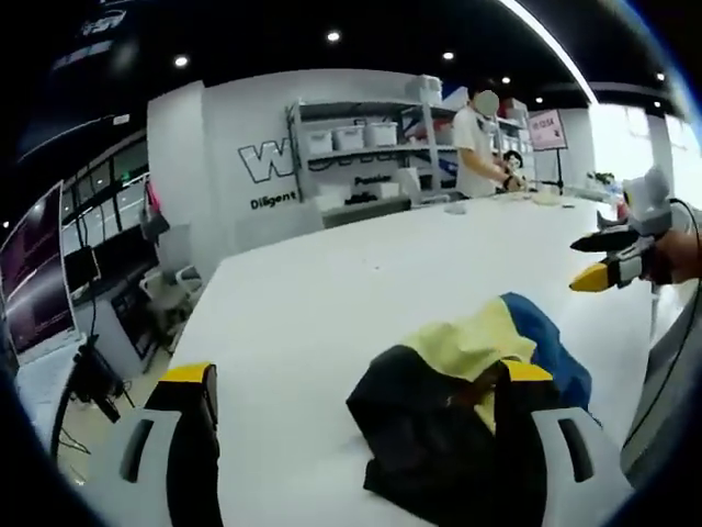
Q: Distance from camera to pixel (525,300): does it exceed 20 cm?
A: yes
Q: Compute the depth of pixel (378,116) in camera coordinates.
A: It's 270.4 cm away.
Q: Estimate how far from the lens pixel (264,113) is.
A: I'd say 215.3 cm.
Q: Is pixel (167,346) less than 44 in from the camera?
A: no
